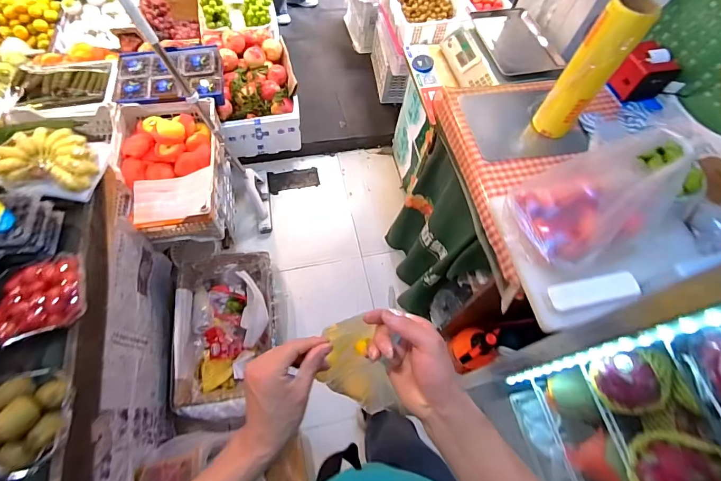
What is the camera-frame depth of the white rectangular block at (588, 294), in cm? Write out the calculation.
Edge pixels: (549, 301), (638, 282)
True size parallel to the image plane ~ 18.0 cm
Size in pixels = sqrt((638 - 549)**2 + (301 - 282)**2) = 91 px
Focal length ~ 390 px
Depth = focal length * true size / size in pixels = 390 * 18.0 / 91 = 77.1 cm
